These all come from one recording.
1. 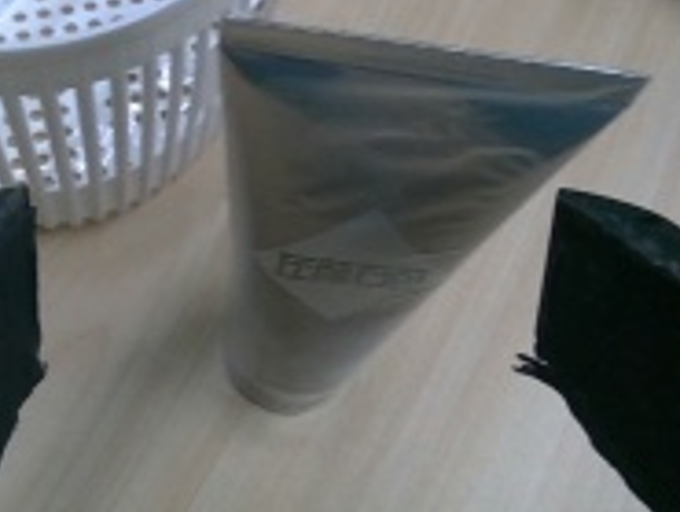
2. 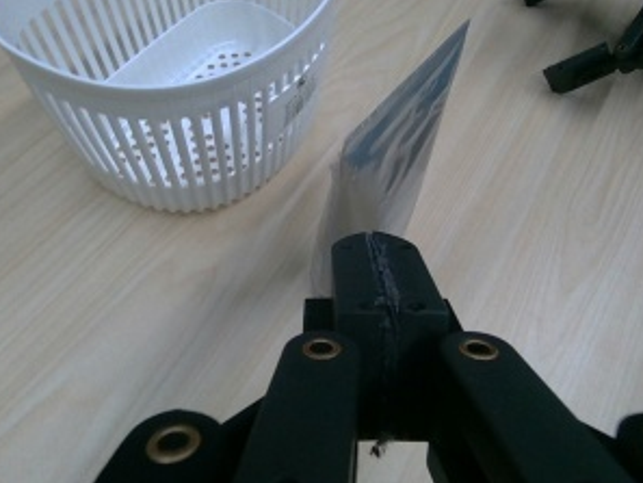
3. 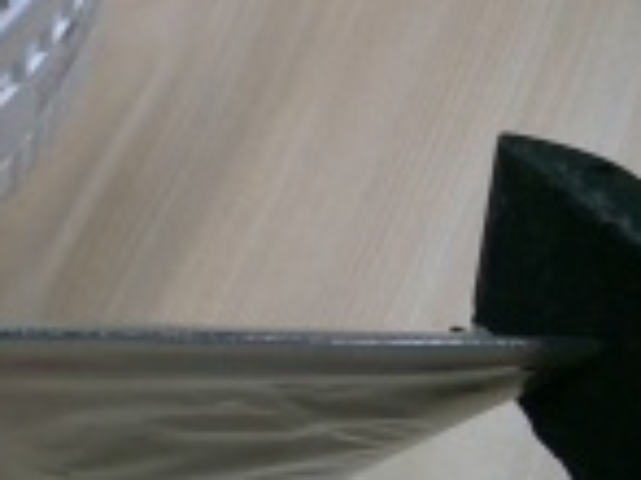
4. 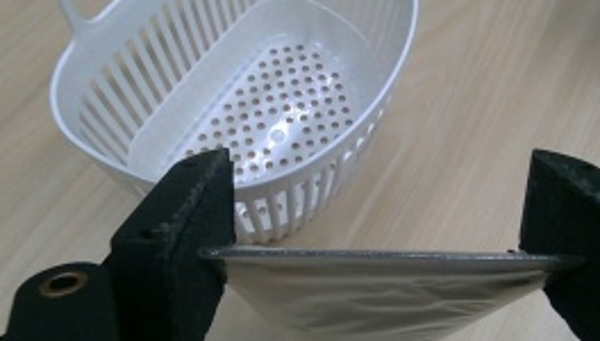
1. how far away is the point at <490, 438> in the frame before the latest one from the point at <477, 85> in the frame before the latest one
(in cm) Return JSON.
{"answer_cm": 9.6}
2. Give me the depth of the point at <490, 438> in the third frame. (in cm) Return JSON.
{"answer_cm": 24.7}
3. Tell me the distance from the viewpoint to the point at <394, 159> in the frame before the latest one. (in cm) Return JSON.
{"answer_cm": 26.3}
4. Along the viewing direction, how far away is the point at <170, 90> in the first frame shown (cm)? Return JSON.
{"answer_cm": 19.3}
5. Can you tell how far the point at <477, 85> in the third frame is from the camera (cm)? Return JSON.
{"answer_cm": 27.7}
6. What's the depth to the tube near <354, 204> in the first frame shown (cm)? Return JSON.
{"answer_cm": 13.6}
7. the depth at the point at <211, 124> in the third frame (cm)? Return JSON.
{"answer_cm": 25.2}
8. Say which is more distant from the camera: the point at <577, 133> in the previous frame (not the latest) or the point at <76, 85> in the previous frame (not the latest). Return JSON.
{"answer": "point at <577, 133> in the previous frame (not the latest)"}
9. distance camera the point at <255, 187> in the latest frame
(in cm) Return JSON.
{"answer_cm": 17.5}
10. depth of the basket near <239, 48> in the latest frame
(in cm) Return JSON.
{"answer_cm": 29.6}
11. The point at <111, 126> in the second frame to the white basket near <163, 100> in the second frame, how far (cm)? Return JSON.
{"answer_cm": 2.9}
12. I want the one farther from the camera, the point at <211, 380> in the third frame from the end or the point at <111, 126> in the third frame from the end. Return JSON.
{"answer": "point at <211, 380> in the third frame from the end"}
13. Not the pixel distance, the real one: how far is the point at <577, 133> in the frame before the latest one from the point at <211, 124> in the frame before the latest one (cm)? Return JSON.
{"answer_cm": 10.2}
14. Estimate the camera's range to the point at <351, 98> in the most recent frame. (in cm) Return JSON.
{"answer_cm": 29.7}
